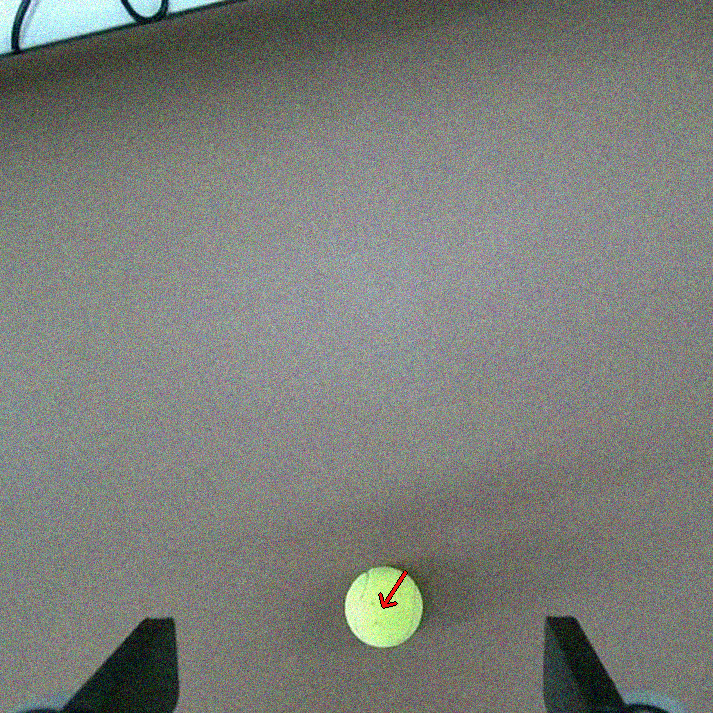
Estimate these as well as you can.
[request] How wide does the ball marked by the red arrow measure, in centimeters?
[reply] That'd be about 7 centimeters.
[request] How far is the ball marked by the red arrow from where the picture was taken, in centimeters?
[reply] Approximately 51 centimeters.
